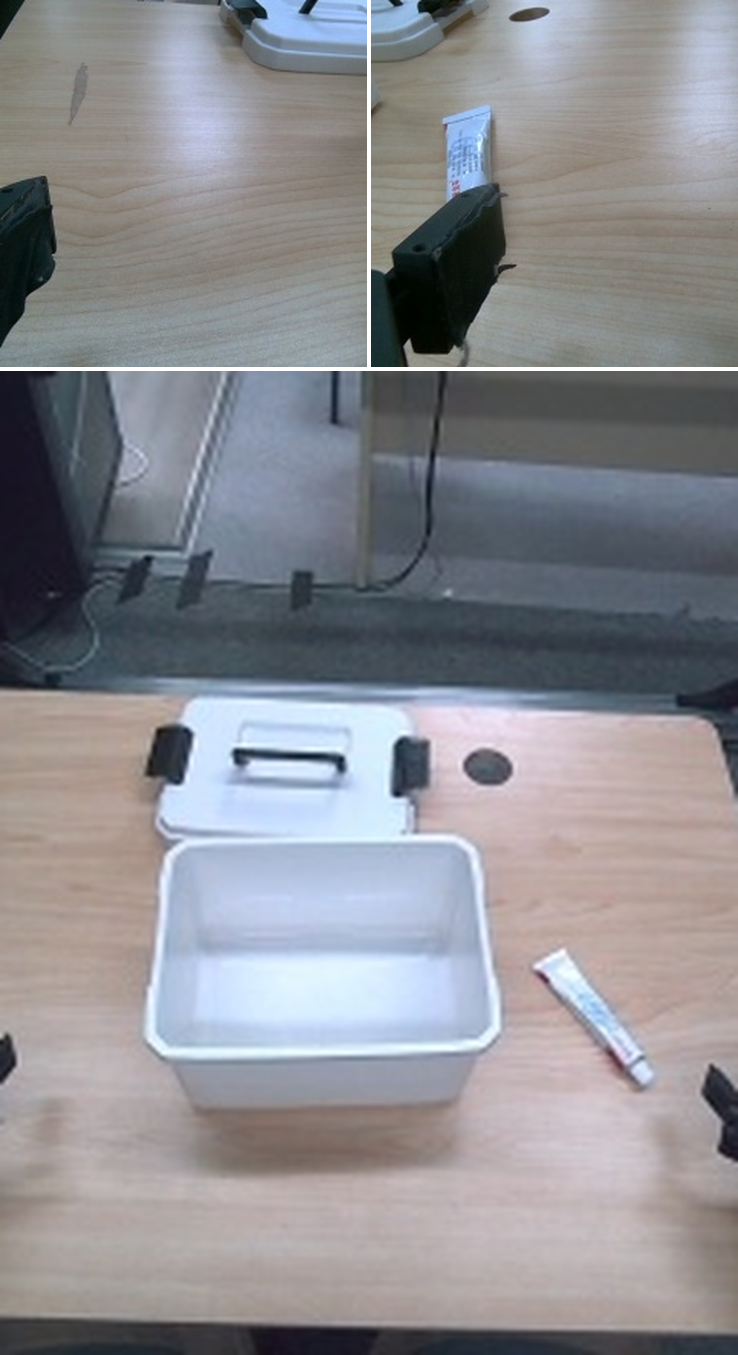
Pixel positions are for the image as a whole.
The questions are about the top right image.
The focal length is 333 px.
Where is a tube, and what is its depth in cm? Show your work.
Position in the image: (465, 153)
Edge pixels: (446, 153), (489, 151)
Size in pixels = √((489 - 446)² + (153 - 151)²) = 43 px
Physical size ≈ 2.4 cm
Distance from the camera = focal length · physical size / size in pixels = 333 · 2.4 / 43 = 18.6 cm
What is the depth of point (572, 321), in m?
0.13
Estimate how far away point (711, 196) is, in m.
0.16
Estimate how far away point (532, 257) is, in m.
0.15
